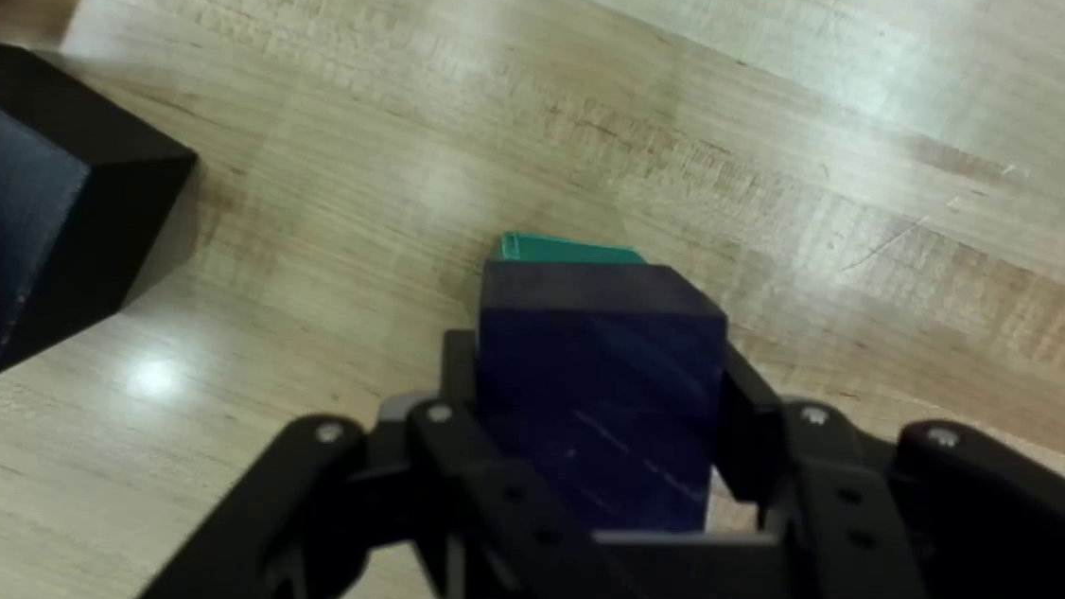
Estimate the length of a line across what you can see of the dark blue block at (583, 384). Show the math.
Actual size ~ 5.0 cm
Edges: (476, 370), (718, 403)
Size in the image = sqrt((718 - 476)**2 + (403 - 370)**2) = 244 px
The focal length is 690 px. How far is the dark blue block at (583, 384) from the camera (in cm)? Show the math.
Depth = focal length * actual size / size in the image = 690 * 5.0 / 244 = 14.1 cm
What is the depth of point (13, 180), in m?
0.17
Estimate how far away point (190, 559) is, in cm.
8.7
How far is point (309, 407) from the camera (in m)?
0.25
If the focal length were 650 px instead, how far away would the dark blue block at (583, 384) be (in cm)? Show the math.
Depth = focal length * actual size / size in the image = 650 * 5.0 / 244 = 13.3 cm
